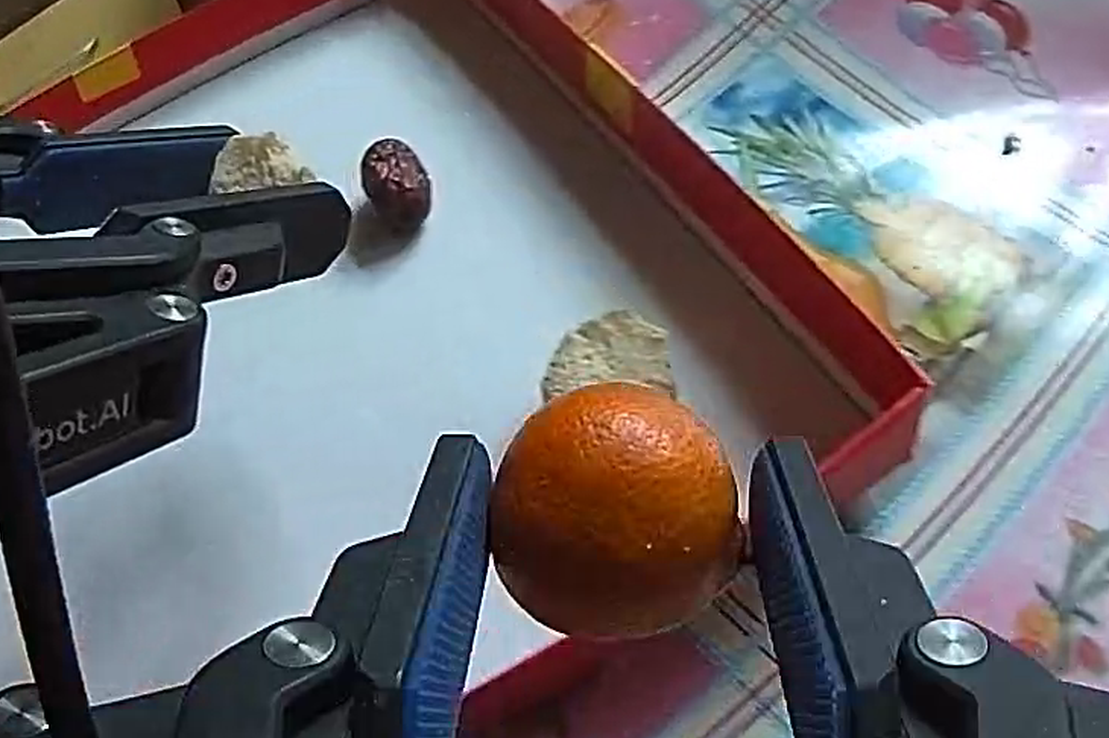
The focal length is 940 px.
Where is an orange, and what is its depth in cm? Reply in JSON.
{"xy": [617, 504], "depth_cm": 11.2}
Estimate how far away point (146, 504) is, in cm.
20.3
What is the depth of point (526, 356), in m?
0.23
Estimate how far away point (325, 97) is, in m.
0.30
